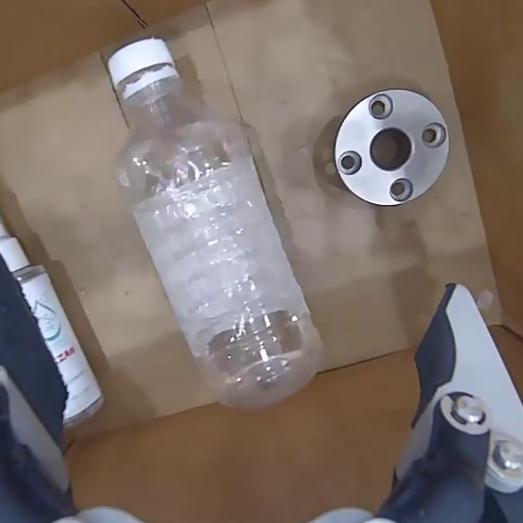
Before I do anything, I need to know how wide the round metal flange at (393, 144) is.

61 millimeters

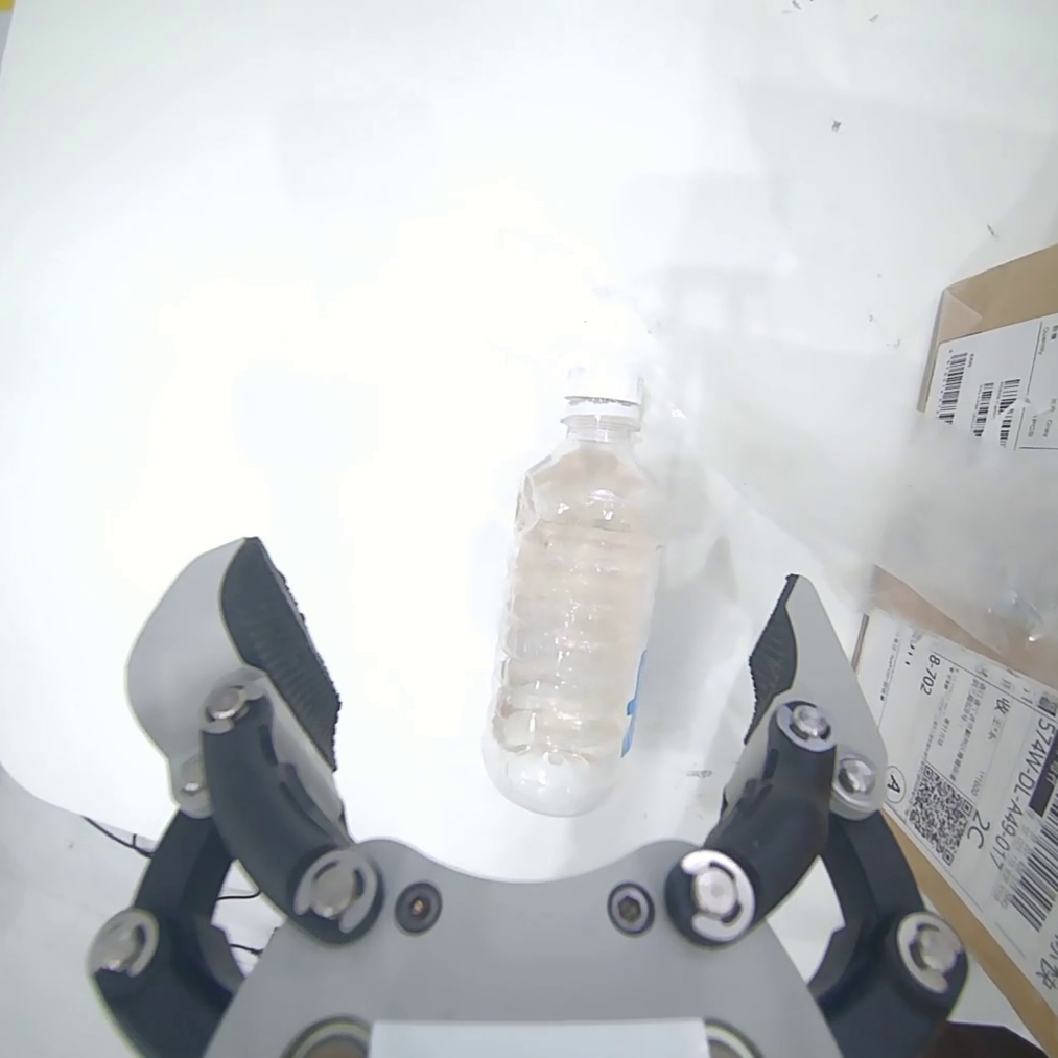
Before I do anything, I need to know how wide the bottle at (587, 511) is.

57 millimeters

